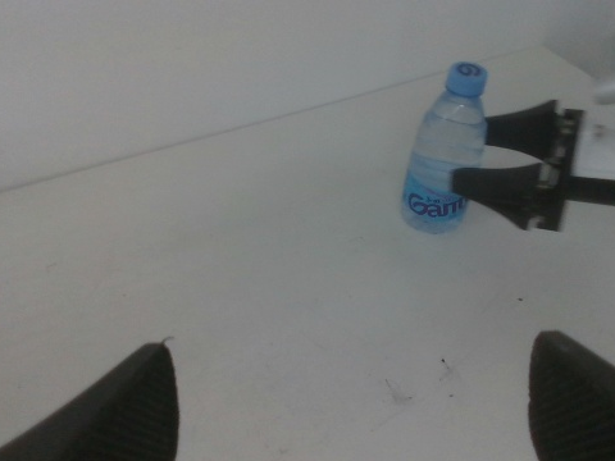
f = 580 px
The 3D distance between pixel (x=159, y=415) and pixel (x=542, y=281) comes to 48.0cm.
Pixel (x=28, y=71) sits 51.9cm from the camera.
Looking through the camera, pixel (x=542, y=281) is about 52.2cm away.
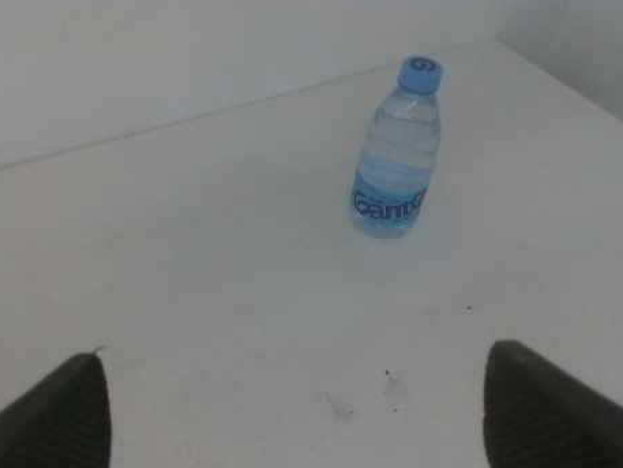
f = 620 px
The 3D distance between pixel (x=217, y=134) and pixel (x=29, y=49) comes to 20.1cm.
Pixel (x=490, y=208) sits 61.7cm from the camera.
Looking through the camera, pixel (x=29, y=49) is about 52.3cm away.
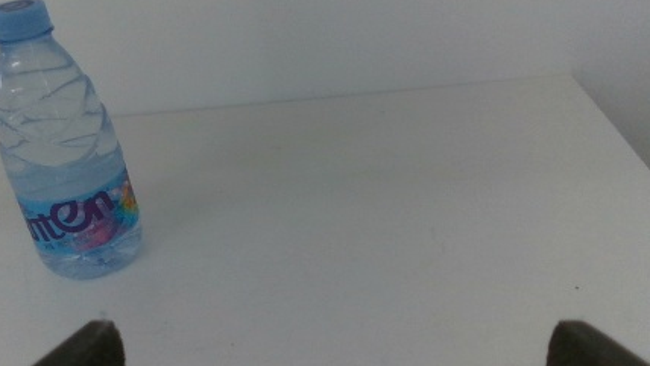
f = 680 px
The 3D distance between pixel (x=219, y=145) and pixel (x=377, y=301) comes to 24.5cm.
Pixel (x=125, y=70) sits 61.5cm from the camera.
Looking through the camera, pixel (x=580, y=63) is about 63.2cm away.
